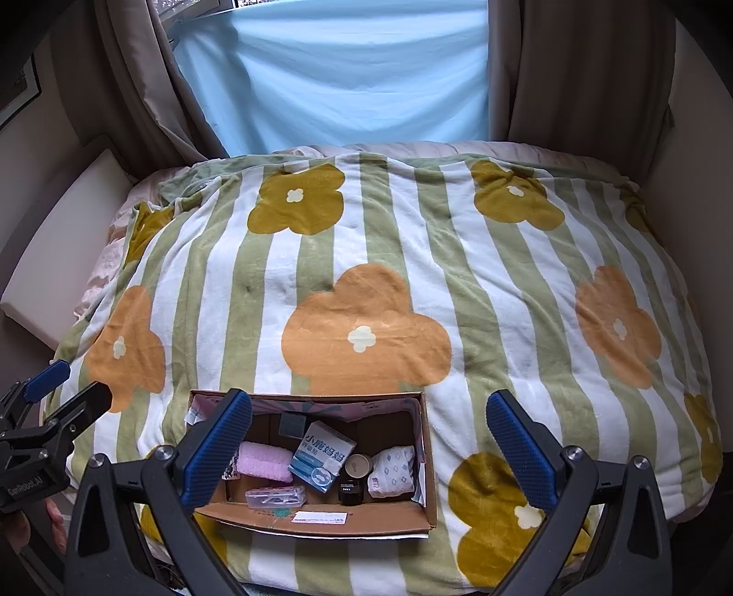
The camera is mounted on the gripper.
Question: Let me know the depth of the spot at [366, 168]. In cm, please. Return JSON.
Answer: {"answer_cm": 67.4}

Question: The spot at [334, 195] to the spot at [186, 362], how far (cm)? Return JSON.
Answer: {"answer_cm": 49.1}

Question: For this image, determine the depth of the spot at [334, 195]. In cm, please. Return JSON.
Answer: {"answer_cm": 62.4}

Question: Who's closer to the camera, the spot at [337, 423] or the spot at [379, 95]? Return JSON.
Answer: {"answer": "spot at [337, 423]"}

